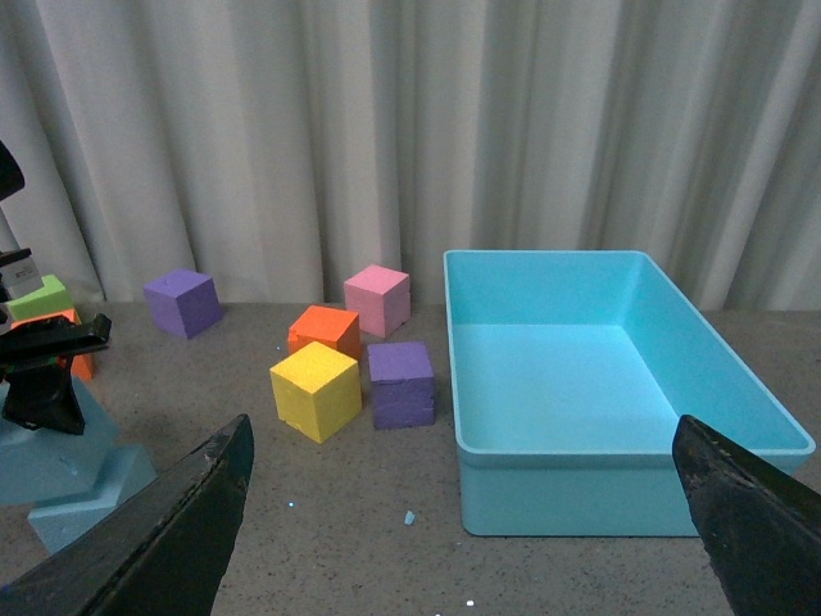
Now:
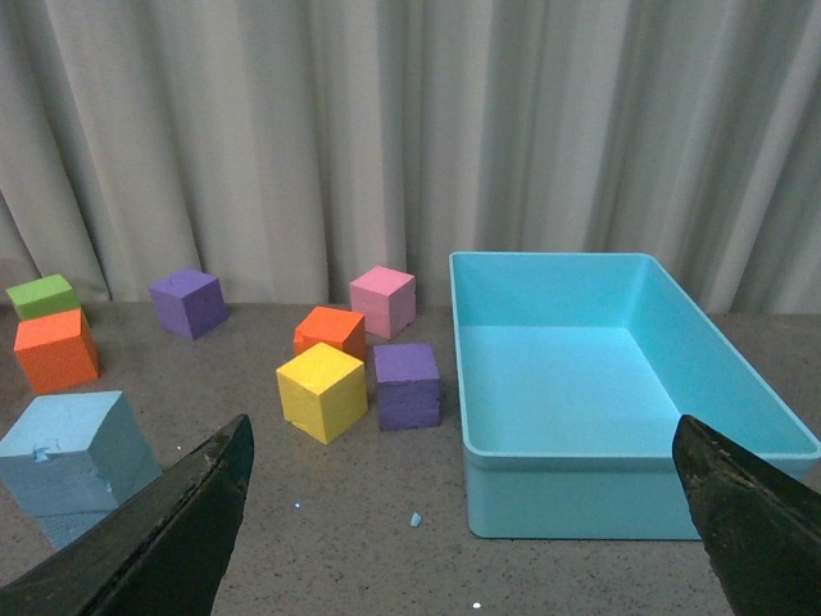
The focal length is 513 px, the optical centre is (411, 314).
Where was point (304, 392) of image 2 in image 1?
[298, 391]
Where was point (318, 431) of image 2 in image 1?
[312, 430]
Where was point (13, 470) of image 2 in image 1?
[4, 471]
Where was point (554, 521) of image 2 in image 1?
[548, 519]
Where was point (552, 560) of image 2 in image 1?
[545, 557]
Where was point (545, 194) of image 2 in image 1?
[539, 192]
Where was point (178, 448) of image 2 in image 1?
[172, 448]
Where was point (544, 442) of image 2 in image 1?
[538, 439]
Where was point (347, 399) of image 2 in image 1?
[340, 398]
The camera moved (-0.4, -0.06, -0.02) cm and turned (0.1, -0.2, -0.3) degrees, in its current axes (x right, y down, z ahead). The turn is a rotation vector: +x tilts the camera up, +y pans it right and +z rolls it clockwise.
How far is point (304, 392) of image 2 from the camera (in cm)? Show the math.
In image 1: (298, 391)
Lens distortion: small
With the camera's turn undone = (298, 391) rotated by (-0.1, 0.2, 0.3) degrees = (299, 391)
Shift in x = 299 - 304 = -5 px, too small to triangulate
Depth by eye ≈ 45.0 cm
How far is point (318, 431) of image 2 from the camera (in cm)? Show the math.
In image 1: (312, 430)
Lens distortion: small
With the camera's turn undone = (312, 430) rotated by (-0.1, 0.2, 0.3) degrees = (313, 430)
Shift in x = 313 - 318 = -5 px, too small to triangulate
Depth by eye ≈ 46.8 cm
